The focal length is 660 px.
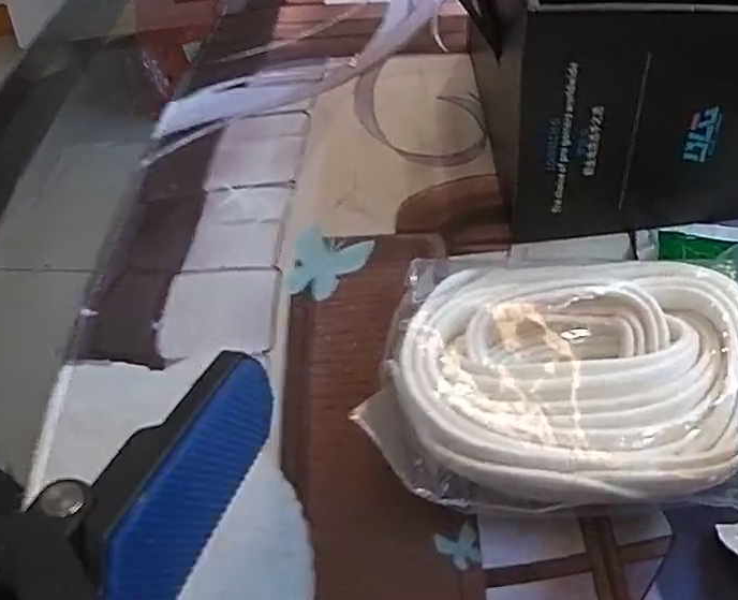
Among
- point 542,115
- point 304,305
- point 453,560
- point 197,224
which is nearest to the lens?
point 453,560

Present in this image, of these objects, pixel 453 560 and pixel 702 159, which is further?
pixel 702 159

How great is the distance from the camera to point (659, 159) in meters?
0.164

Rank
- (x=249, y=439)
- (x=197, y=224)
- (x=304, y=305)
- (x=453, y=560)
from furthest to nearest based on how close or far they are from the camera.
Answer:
(x=197, y=224), (x=304, y=305), (x=453, y=560), (x=249, y=439)

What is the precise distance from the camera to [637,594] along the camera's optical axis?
0.399ft

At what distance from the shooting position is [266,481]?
0.494ft

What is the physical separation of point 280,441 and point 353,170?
0.098 m

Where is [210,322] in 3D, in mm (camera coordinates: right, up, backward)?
(-45, -7, -182)

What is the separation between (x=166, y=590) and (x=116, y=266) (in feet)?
0.449

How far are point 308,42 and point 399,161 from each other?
94 millimetres

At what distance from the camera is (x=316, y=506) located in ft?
0.477

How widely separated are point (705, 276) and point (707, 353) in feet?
0.071

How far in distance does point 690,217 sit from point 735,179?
19 millimetres

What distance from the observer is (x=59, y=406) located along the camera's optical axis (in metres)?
0.168

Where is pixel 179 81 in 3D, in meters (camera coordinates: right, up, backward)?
(-0.085, 0.088, -0.265)

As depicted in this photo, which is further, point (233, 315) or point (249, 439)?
point (233, 315)

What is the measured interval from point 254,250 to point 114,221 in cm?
5.6

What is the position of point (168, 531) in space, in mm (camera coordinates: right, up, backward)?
(-29, -32, -85)

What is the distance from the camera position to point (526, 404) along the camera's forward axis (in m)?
0.128

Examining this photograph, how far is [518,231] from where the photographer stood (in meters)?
0.186

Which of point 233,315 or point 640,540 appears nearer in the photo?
point 640,540

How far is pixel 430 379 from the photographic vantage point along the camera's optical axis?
0.136 meters

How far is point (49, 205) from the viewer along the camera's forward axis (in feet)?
0.731
